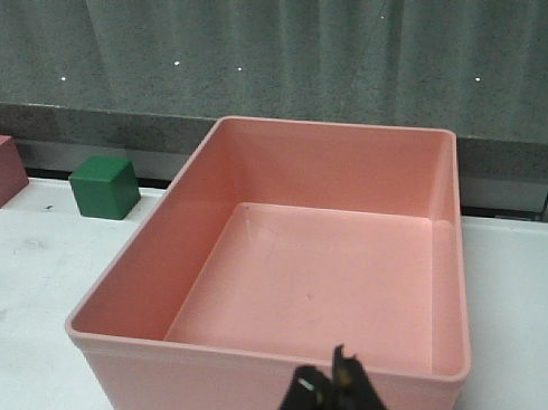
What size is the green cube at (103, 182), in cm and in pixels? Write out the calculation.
Real span ≈ 7.2 cm
Edges: (95, 156), (114, 218)
Apparent span = sqrt((114 - 95)^2 + (218 - 156)^2) = 65 px
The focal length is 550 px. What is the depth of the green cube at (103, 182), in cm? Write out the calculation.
Distance = focal length * real span / apparent span = 550 * 7.2 / 65 = 60.9 cm
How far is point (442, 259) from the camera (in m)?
0.467
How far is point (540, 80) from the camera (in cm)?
65.9
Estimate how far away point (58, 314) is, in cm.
48.7
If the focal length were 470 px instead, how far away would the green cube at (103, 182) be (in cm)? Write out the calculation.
Distance = focal length * real span / apparent span = 470 * 7.2 / 65 = 52.1 cm
